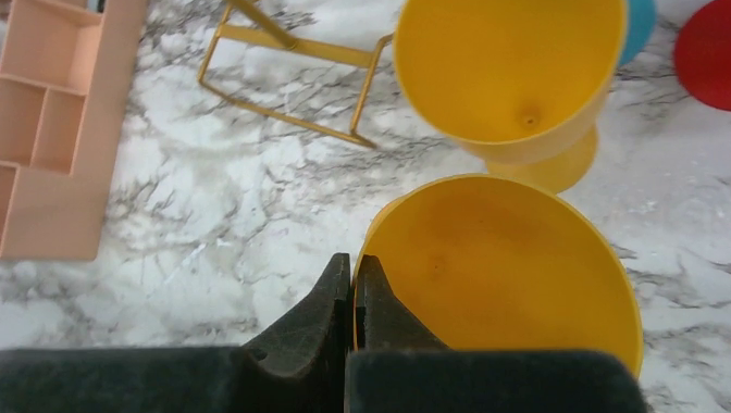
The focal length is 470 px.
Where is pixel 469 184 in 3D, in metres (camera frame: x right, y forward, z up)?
(0.034, 0.153, 0.007)

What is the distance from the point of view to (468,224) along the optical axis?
16.7cm

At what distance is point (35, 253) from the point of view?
0.431 m

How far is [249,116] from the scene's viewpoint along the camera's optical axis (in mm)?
425

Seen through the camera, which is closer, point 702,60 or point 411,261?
point 411,261

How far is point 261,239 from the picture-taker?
40.3 cm

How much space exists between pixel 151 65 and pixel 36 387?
51.9 cm

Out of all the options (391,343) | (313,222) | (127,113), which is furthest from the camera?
(127,113)

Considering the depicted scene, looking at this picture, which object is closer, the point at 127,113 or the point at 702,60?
the point at 702,60

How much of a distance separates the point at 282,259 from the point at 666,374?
27.9 cm

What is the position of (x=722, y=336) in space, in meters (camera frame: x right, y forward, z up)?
(0.204, 0.261, -0.074)

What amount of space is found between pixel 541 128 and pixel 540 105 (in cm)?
1.5

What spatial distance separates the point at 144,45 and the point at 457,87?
1.315ft

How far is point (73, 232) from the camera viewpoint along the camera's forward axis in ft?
1.514

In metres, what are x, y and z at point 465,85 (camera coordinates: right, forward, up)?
(0.049, 0.231, 0.060)

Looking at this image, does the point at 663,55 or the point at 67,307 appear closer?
the point at 663,55

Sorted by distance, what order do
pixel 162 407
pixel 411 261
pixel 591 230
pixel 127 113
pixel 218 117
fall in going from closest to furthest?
pixel 162 407 < pixel 591 230 < pixel 411 261 < pixel 218 117 < pixel 127 113

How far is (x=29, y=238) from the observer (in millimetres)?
424

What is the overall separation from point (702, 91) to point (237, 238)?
356 mm

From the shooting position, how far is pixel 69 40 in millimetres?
493

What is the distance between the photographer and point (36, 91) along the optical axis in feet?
1.516

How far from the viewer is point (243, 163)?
1.382ft

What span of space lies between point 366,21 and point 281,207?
0.553 feet
